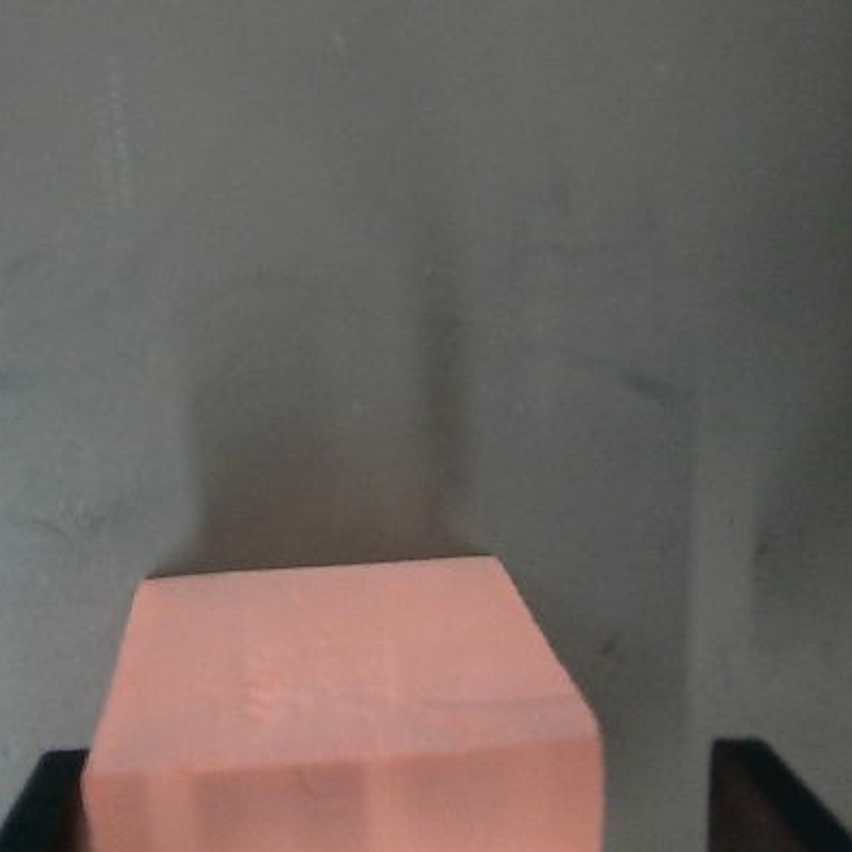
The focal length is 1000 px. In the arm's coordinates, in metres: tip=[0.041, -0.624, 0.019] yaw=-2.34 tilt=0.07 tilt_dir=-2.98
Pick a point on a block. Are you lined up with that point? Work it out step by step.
Block: at (351, 749)
Spot straight below the gripper: (383, 707)
Offset right in the image ≈ -0.010 m
Offset up in the image ≈ 0.023 m, after correcting for the viewing angle (in raw pixels, the point is below the landing spot)
Image right, in the arm's axes = (cos(yaw), sin(yaw)) = (cos(-2.34), sin(-2.34)) = (-0.696, -0.718)
Image up, in the arm's axes = (-sin(yaw), cos(yaw)) = (0.718, -0.696)
Move = offset right × image right + offset up × image up = -0.010 × (-0.696, -0.718) + 0.023 × (0.718, -0.696) = (0.023, -0.009) m
New position = tip + move = (0.041, -0.624) + (0.023, -0.009) = (0.064, -0.633) m
Distance to move = √(0.023² + (-0.009)²) = 0.025 m
Lined up (within 0.02 m)? 0.025 ≥ 0.02, so no
